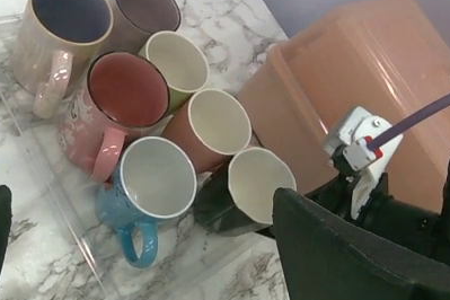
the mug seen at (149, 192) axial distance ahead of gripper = 164 mm
